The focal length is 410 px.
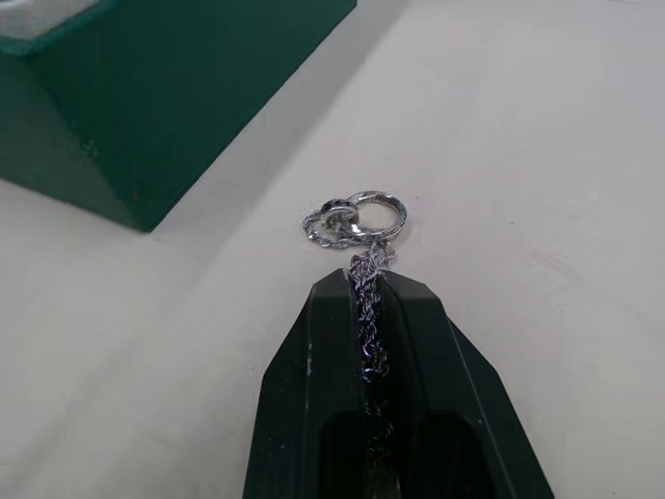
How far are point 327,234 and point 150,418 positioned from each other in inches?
2.49

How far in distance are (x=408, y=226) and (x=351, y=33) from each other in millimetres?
128

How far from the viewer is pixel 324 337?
68 mm

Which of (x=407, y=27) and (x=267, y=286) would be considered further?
(x=407, y=27)

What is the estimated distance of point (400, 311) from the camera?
0.239ft

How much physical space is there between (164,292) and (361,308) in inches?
2.06

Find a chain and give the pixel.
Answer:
[358,222]

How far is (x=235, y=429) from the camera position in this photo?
0.272ft

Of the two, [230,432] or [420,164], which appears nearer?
[230,432]

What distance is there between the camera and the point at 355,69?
178mm

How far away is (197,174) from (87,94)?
1.83 inches

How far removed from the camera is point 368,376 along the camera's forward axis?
79 mm

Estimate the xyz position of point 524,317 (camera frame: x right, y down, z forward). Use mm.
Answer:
(47, 16, 99)

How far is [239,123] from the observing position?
0.150 m

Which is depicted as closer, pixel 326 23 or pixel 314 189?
pixel 314 189

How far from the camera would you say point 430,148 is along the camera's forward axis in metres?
0.140

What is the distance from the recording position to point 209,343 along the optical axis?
95mm

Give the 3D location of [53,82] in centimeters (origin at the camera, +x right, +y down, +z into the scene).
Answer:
(-5.9, -3.5, 8.4)
